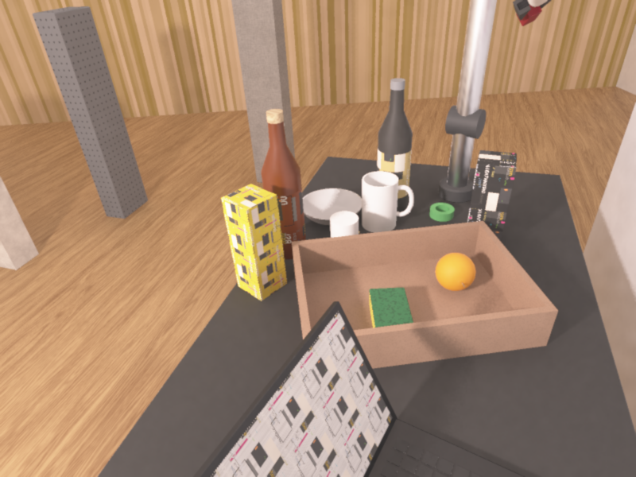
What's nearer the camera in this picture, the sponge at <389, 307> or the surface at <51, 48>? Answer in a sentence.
Comparing the sponge at <389, 307> and the surface at <51, 48>, the smaller distance from the camera belongs to the sponge at <389, 307>.
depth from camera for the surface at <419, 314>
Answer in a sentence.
Relative to the camera, the surface at <419, 314> sits at a depth of 0.766 m.
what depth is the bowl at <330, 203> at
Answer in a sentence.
The bowl at <330, 203> lies at roughly 1.093 m from the camera.
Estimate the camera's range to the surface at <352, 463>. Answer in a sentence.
From the look of it, the surface at <352, 463> is 0.511 m from the camera.
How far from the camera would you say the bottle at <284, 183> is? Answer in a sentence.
The camera is separated from the bottle at <284, 183> by 0.827 m.
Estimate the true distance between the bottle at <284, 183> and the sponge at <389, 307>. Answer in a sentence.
The distance from the bottle at <284, 183> to the sponge at <389, 307> is 0.298 m.
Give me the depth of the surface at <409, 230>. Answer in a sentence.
From the lens, the surface at <409, 230> is about 0.855 m away.
